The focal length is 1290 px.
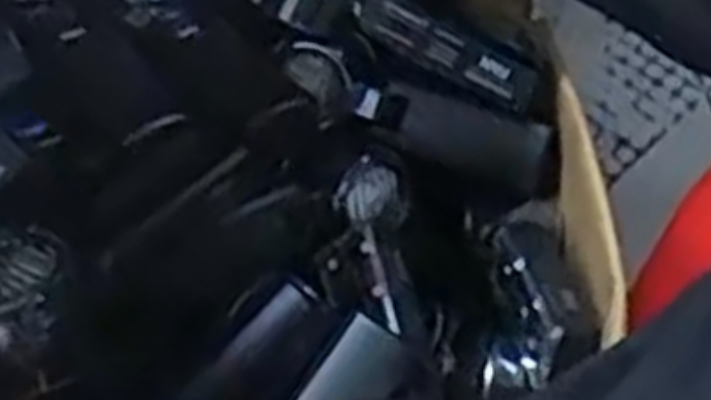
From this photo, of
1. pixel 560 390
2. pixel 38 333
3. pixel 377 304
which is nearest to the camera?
pixel 560 390

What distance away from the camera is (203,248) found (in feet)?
2.122

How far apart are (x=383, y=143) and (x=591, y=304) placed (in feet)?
0.478

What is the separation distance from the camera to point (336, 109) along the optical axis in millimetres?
697

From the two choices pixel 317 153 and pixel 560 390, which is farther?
pixel 317 153

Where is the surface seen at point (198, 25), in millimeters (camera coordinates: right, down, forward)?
(-83, -93, 694)

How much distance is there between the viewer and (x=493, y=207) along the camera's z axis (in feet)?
2.385

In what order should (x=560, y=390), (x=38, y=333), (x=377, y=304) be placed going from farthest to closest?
(x=377, y=304)
(x=38, y=333)
(x=560, y=390)

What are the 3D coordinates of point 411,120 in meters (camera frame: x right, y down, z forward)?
(0.031, -0.044, 0.711)

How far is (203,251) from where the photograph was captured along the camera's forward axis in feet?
2.122

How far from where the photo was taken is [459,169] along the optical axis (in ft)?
2.368

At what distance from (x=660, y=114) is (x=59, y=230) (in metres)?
0.761

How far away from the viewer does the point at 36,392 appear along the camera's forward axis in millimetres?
574

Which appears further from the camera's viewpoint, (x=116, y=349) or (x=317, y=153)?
(x=317, y=153)

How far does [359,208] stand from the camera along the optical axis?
0.705m

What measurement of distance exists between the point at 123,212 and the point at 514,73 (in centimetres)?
21.9

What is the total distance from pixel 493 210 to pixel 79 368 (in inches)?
9.88

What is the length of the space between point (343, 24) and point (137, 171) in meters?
0.137

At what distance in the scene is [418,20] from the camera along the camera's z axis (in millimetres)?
692

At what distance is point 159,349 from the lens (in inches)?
25.08

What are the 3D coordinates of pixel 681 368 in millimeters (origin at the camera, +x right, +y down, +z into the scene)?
(123, 64, 480)

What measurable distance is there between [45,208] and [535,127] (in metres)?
0.252

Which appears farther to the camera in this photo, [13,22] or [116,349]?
[13,22]
